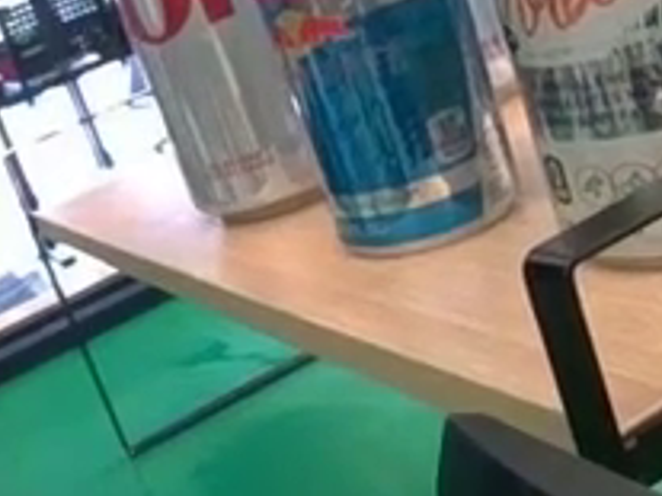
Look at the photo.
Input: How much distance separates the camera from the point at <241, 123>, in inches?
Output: 14.5 in
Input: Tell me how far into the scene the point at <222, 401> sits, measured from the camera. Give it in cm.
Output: 61.4 cm
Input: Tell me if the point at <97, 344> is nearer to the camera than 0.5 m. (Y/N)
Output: N
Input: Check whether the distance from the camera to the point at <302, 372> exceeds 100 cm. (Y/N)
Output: N
